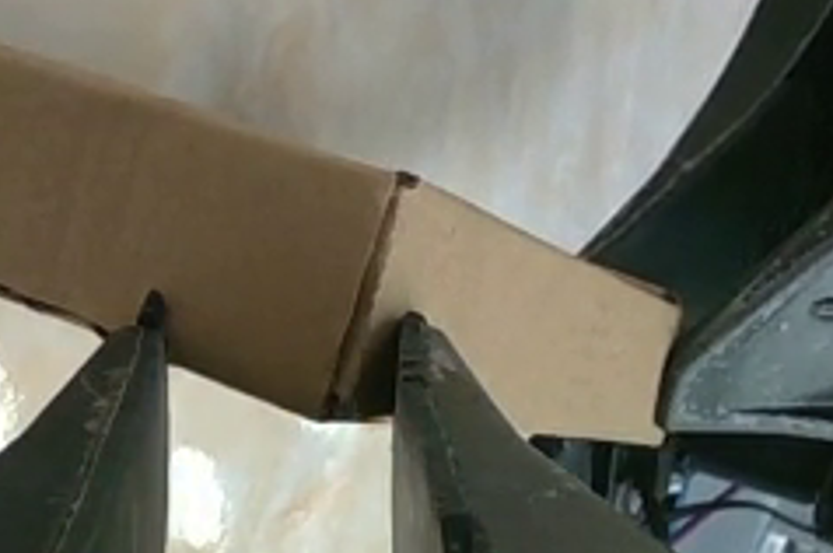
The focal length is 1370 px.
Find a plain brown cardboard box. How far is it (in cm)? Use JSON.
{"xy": [82, 194], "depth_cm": 15.0}
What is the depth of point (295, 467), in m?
0.319
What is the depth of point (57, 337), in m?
0.231
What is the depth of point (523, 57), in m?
0.377
